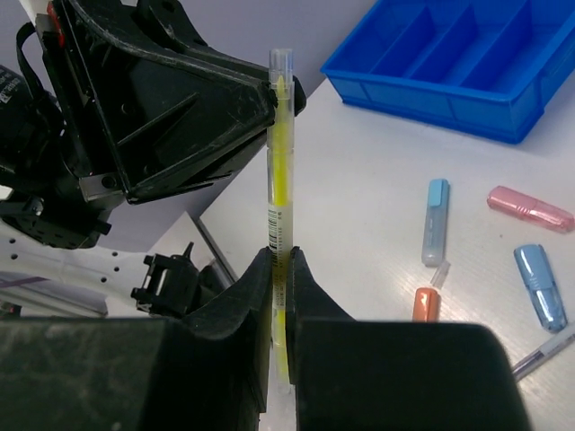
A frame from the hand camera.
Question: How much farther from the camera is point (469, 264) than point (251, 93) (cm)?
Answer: 27.2 centimetres

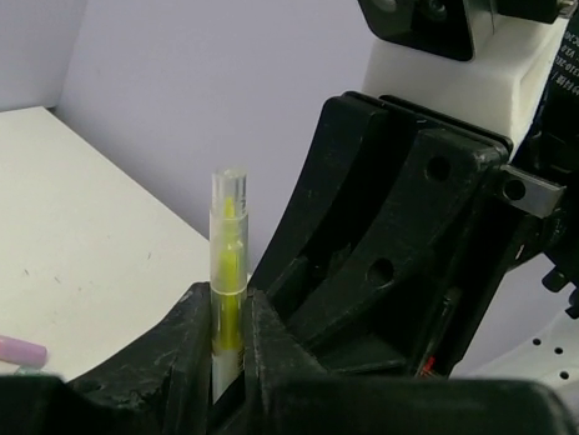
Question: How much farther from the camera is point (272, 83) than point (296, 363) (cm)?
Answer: 64.5 centimetres

